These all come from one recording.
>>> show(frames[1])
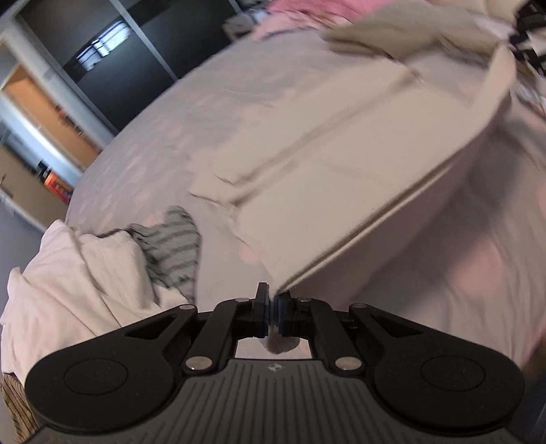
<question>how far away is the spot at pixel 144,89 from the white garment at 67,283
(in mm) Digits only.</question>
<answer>2489</answer>
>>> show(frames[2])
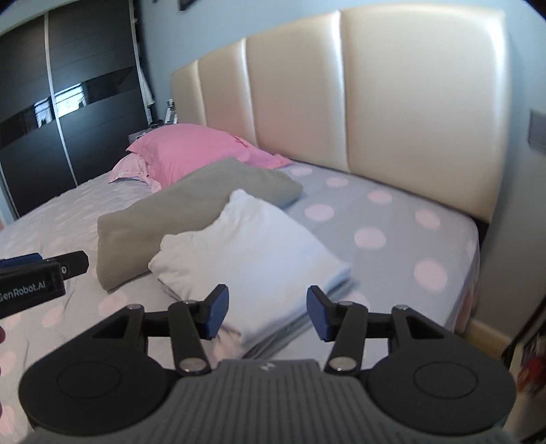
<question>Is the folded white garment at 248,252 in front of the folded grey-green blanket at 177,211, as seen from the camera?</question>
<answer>yep</answer>
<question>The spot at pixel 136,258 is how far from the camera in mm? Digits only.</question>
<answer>477</answer>
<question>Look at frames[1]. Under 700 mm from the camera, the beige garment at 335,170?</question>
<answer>yep</answer>
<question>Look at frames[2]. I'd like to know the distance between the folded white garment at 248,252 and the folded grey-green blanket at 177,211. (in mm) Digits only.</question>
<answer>276</answer>
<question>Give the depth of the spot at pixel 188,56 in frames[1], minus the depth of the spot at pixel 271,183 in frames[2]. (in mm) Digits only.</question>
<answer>1354</answer>
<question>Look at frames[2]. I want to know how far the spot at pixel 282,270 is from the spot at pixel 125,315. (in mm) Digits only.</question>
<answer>307</answer>
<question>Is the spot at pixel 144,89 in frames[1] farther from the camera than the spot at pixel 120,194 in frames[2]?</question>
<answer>yep</answer>
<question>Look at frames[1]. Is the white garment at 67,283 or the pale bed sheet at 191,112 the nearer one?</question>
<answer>white garment</answer>
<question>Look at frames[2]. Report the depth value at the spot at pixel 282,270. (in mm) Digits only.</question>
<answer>374</answer>
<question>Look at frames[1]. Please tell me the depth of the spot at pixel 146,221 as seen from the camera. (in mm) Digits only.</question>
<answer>529</answer>
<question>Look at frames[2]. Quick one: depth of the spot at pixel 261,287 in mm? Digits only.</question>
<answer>347</answer>
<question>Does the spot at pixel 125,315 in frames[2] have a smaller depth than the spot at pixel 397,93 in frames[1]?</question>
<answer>yep</answer>
